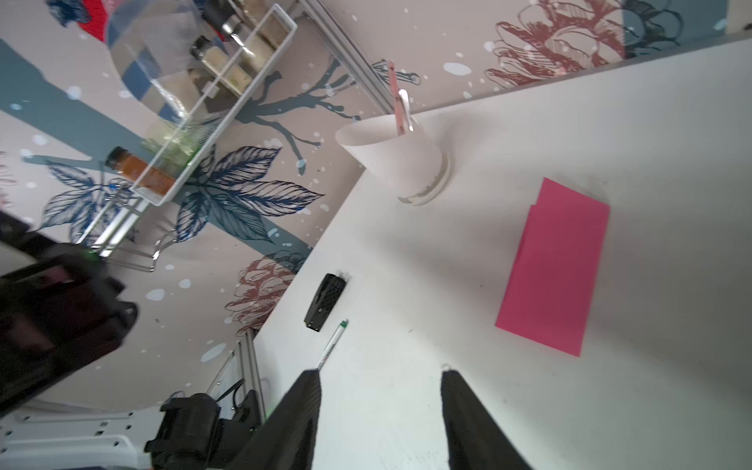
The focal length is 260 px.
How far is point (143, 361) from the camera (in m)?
0.66
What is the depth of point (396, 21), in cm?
57.1
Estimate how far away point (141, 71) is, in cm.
46.8
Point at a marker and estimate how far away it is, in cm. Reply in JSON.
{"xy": [343, 325], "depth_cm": 45.9}
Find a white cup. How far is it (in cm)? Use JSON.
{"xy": [405, 160], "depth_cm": 41.7}
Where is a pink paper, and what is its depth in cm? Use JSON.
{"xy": [544, 310], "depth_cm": 24.8}
